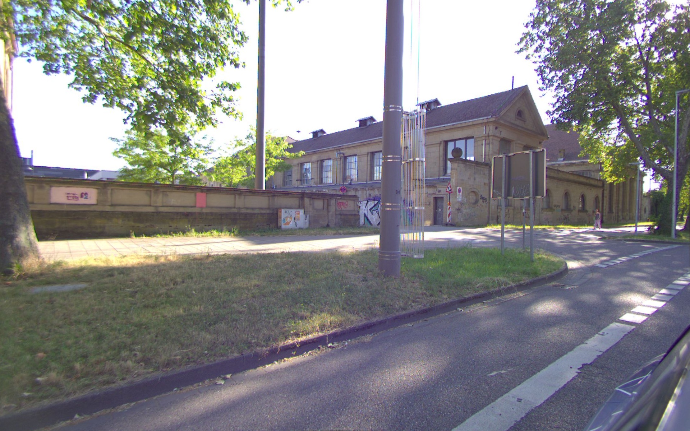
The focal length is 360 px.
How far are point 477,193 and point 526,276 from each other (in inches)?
785

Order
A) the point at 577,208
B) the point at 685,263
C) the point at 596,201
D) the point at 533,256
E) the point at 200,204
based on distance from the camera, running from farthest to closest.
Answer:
the point at 596,201 > the point at 577,208 > the point at 200,204 > the point at 685,263 > the point at 533,256

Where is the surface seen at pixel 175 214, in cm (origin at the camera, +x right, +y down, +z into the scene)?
(-588, 11, 1269)

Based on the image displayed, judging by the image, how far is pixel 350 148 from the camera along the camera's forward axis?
129 ft

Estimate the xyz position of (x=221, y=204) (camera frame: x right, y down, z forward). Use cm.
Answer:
(-461, -25, 1389)

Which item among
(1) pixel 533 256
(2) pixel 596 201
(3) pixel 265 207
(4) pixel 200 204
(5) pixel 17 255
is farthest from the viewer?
(2) pixel 596 201

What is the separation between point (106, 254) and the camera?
299 inches

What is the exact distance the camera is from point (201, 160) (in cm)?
1892

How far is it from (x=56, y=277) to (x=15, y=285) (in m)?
0.55

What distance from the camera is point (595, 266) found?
31.3 ft

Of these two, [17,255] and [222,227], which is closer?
[17,255]

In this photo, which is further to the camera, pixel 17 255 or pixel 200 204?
pixel 200 204

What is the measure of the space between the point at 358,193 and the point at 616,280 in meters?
12.0

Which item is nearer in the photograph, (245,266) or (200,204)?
(245,266)

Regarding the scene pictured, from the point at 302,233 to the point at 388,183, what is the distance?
722 cm

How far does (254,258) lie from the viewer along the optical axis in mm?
8143

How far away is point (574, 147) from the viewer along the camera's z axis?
5057 centimetres

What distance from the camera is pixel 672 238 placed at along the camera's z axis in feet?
63.2

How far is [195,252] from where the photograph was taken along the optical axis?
28.4ft

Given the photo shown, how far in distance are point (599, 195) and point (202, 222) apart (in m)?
49.1

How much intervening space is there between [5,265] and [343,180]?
3552cm

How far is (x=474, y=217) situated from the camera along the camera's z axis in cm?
2560

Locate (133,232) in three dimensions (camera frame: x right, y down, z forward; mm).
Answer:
(-6845, 680, 11831)
